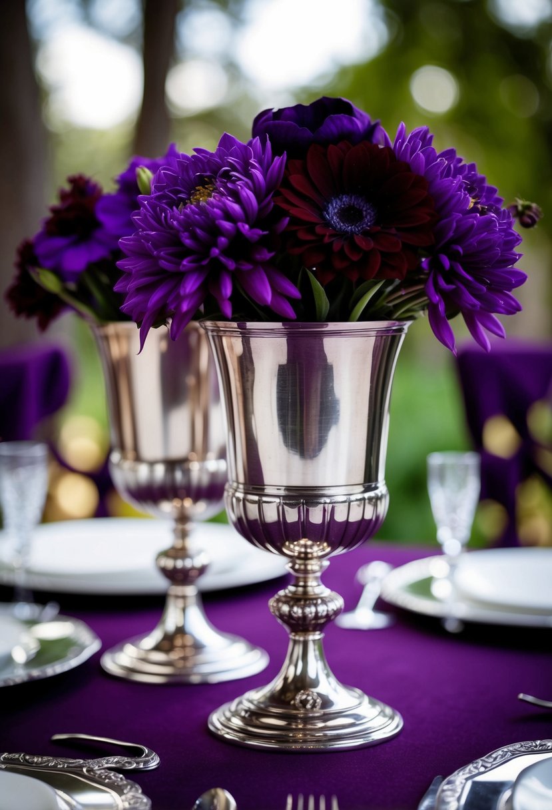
> I need the length of the clear wine glass near x=451, y=521.
139 millimetres.
> What is the distance between the camera and the second silver goblet near x=171, y=489?
1066 millimetres.
> From where this photo was taken, how far away is the silver goblet vase near x=304, y=505?
Around 899 millimetres.
> Can the hand, opened 200 millimetres, get around the silver goblet vase near x=304, y=505?
yes
> How much length does the second silver goblet near x=171, y=489 have?
Roughly 256 millimetres.
> How long is the silver goblet vase near x=304, y=505 please?
Probably 262 millimetres.
